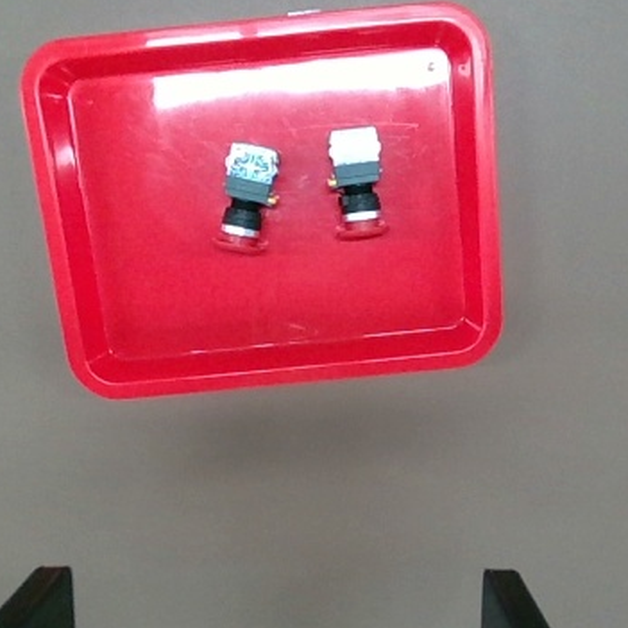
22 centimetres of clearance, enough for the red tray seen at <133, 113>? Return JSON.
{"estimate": false}

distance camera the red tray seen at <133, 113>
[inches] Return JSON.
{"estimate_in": 20.2}

